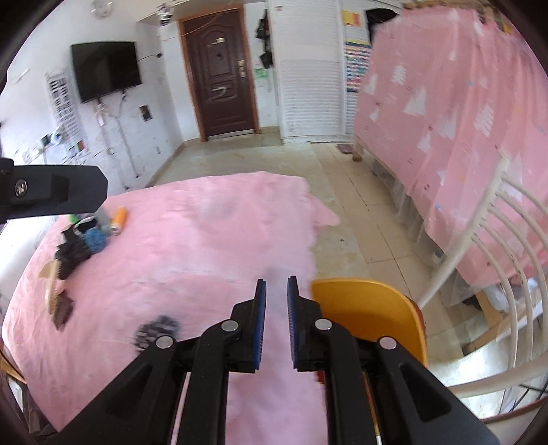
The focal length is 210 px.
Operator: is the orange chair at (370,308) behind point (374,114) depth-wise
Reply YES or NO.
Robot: NO
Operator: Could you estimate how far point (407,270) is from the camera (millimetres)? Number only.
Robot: 1004
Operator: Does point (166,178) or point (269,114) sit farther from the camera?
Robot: point (269,114)
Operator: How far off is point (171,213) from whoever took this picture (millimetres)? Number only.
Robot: 246
